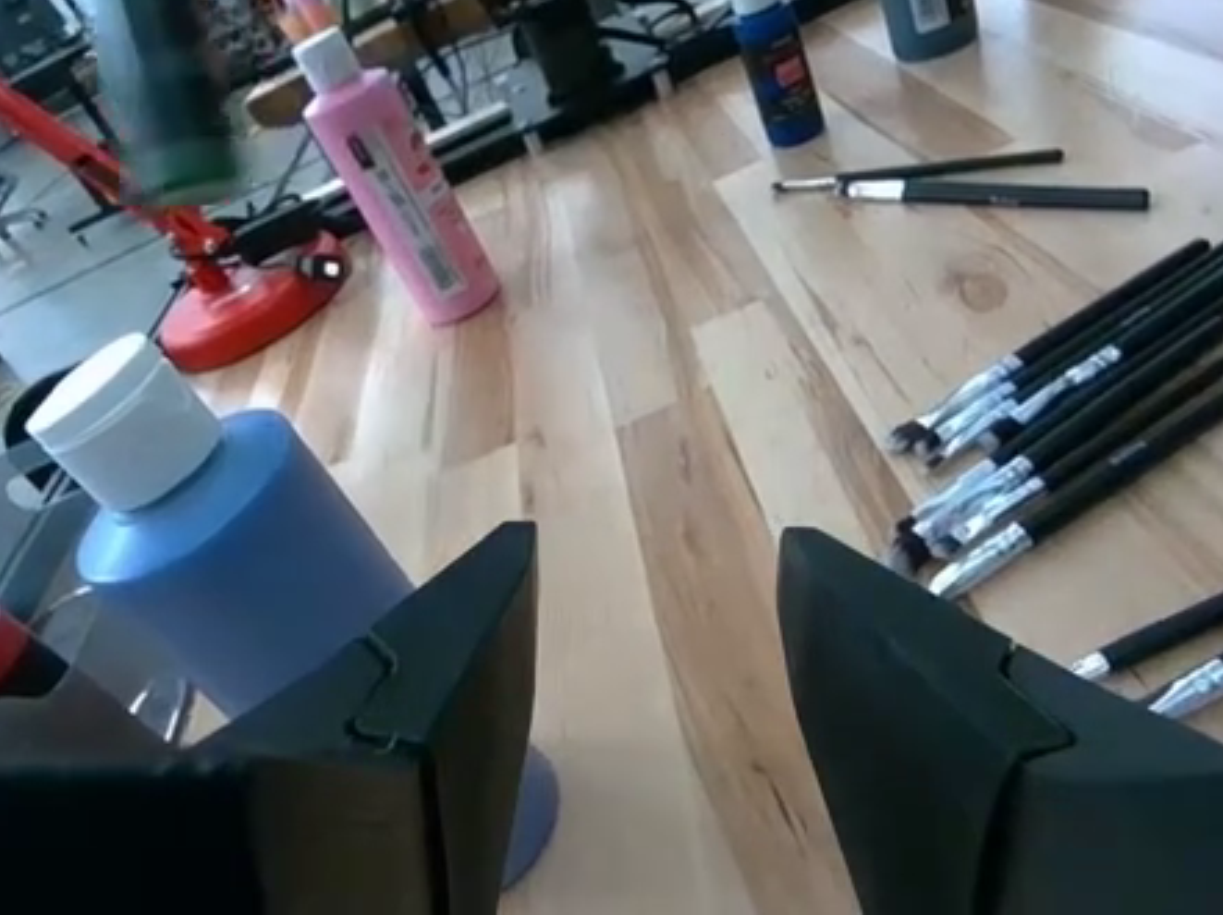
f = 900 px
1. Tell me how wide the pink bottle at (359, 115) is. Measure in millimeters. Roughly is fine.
~45 mm
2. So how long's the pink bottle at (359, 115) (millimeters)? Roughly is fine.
~163 mm
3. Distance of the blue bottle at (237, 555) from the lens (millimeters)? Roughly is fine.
~167 mm
